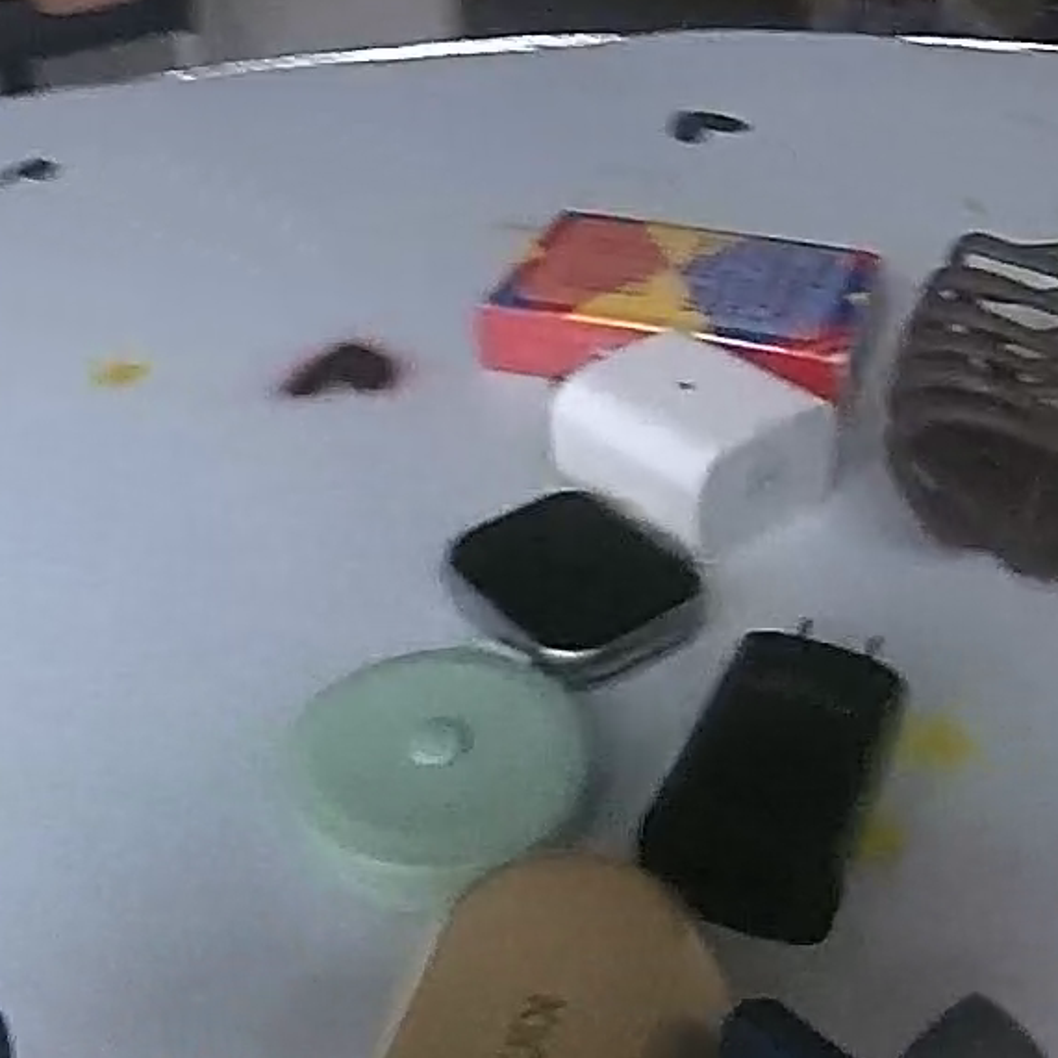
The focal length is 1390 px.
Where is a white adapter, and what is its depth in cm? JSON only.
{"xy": [693, 441], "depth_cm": 25.6}
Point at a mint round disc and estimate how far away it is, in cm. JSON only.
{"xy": [438, 768], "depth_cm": 21.8}
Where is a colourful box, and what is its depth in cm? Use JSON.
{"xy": [679, 291], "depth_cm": 31.4}
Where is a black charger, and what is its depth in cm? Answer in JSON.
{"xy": [775, 782], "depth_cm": 19.9}
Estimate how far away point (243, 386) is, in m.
0.342
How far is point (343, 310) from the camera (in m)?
0.366
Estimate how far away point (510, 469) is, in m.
0.301
